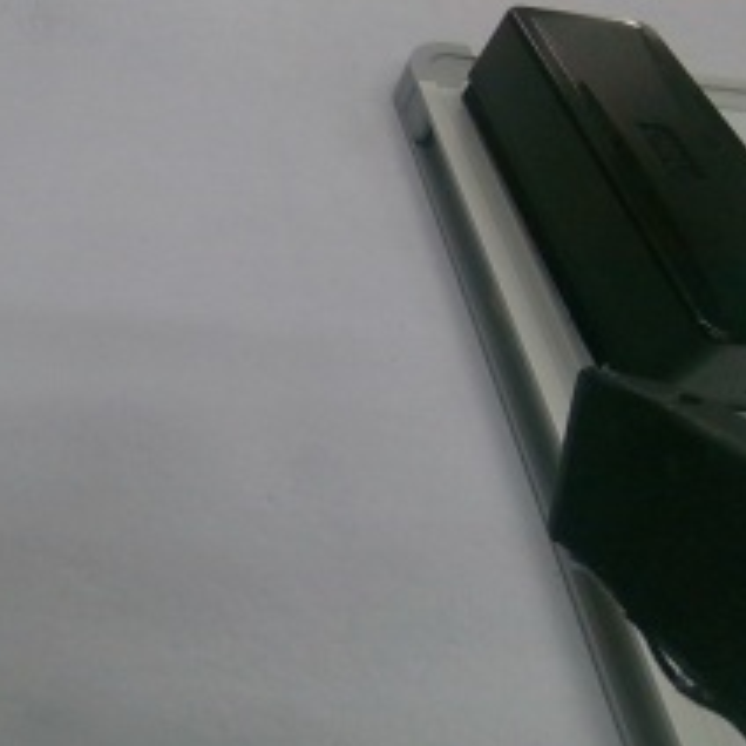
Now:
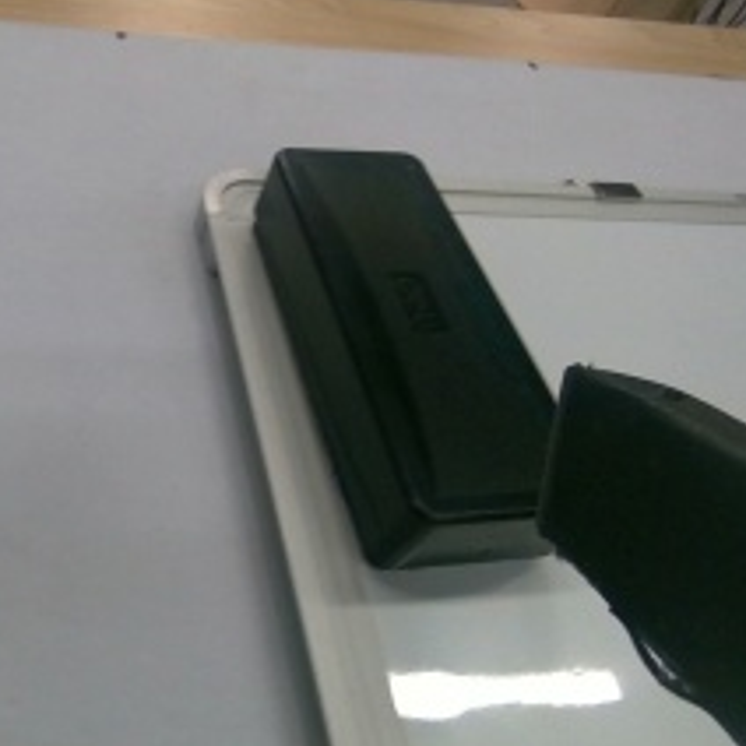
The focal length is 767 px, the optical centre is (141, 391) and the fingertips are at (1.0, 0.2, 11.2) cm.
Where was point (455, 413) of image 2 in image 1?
[731, 248]
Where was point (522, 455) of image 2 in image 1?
out of view
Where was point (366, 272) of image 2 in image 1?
[615, 120]
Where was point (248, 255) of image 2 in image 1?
[461, 120]
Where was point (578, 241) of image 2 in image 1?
out of view
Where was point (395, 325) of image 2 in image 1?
[652, 167]
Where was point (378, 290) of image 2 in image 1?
[629, 135]
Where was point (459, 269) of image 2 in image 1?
[710, 127]
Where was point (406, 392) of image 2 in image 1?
[675, 227]
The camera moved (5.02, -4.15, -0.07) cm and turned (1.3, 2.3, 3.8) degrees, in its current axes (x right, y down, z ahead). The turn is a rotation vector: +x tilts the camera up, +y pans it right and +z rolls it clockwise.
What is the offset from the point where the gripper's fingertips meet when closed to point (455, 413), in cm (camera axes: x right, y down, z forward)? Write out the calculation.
In image 1: (731, 248)
Lens distortion: small
Corrected for the turn = (731, 248) rotated by (-1.3, -2.3, -3.8) degrees = (671, 233)
Parallax in x = 671 - 455 = 216 px
Pixels from centre = 671 - 141 = 530 px
Depth = (focal length * move right - pixels from centre * move ahead) / parallax = (767 * 5.02 - 530 * (-0.07)) / 216 = (3850.34 - (-37.1)) / 216 = 3887.44 / 216 = 18.0 cm
Right of the camera = (x - centre x) * depth / focal length = (455 - 141) * 18.0 / 767 = 7.4 cm
Down from the camera = (y - centre y) * depth / focal length = (413 - 391) * 18.0 / 767 = 0.5 cm
Offset = (right, down, depth) - fingertips = (7.4, 0.5, 18.0) - (1.0, 0.2, 11.2) = (6.4, 0.3, 6.8) cm
Between the fingers? no
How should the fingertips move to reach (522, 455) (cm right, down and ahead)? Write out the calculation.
In image 1: out of view, so can't triangulate
Depth by eye ≈ 17.2 cm
Right of the camera = (x - centre x) * depth / focal length = (522 - 141) * 17.2 / 767 = 8.5 cm
Down from the camera = (y - centre y) * depth / focal length = (455 - 391) * 17.2 / 767 = 1.4 cm
Offset = (right, down, depth) - fingertips = (8.5, 1.4, 17.2) - (1.0, 0.2, 11.2) = (7.5, 1.2, 6.0) cm
Between the fingers? no
